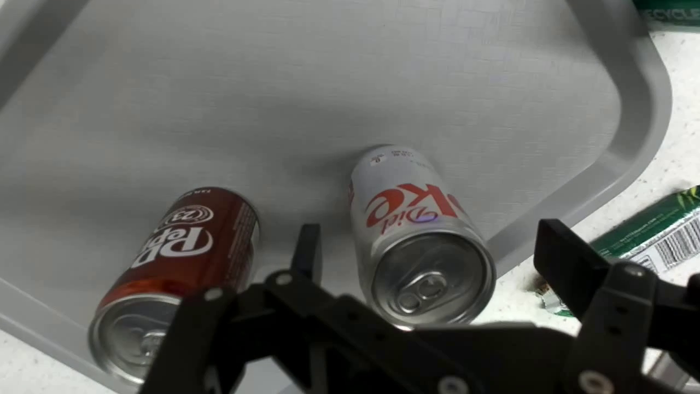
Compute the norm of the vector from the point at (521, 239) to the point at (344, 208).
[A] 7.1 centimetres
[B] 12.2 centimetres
B
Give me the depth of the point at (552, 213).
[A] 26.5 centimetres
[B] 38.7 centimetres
A
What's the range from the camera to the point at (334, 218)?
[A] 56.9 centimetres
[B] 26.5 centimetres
B
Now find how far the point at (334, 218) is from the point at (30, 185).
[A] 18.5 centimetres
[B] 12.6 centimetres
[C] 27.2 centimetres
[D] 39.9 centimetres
A
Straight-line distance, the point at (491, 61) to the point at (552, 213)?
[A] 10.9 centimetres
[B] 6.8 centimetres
A
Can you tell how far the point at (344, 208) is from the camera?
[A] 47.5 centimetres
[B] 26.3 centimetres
B
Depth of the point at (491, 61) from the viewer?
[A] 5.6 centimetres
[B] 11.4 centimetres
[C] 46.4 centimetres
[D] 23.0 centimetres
D
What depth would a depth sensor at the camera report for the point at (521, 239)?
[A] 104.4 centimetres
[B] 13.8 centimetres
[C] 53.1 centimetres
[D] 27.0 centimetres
D
